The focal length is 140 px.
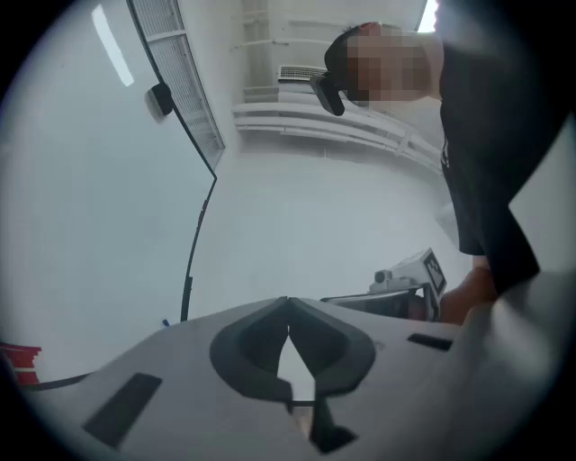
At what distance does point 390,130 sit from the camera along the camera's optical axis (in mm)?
1188

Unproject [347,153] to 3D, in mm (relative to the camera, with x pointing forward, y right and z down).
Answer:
(1719, 865, -1113)

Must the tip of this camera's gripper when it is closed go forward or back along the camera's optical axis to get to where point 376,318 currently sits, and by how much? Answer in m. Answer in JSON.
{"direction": "back", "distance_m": 0.051}

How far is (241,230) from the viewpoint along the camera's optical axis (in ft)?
4.10

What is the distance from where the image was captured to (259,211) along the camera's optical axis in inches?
52.20

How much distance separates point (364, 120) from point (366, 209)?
1.05 metres

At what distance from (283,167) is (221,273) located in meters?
1.35

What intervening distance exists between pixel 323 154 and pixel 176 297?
205.4 cm

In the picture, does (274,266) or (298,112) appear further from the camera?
(298,112)

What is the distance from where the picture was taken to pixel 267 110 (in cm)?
121.4

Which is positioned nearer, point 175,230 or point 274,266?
point 175,230

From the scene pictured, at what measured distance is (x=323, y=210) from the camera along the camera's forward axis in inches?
52.88

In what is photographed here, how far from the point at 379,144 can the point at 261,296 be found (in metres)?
2.19

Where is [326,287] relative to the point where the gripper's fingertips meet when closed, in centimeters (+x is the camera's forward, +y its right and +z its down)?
(96.5, 31.5, 43.3)

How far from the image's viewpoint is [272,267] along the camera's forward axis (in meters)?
1.13

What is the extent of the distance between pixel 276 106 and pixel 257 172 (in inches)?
31.02

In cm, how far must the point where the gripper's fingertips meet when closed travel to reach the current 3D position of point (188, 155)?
69.7

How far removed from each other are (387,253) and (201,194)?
1.62m

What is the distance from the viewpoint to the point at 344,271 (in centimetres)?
112.5

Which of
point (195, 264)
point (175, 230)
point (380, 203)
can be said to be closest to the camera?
point (175, 230)

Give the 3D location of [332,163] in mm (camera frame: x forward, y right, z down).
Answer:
(1614, 578, -871)

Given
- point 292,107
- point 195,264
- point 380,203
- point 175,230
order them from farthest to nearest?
1. point 380,203
2. point 292,107
3. point 195,264
4. point 175,230

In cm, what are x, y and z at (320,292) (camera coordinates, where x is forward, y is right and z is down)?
(106.2, 27.5, 52.0)

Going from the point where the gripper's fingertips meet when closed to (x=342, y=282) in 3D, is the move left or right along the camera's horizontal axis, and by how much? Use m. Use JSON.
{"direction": "right", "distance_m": 0.465}

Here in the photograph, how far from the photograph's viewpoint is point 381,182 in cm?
153.5

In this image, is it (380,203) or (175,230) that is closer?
(175,230)

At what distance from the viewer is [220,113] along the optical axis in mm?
998
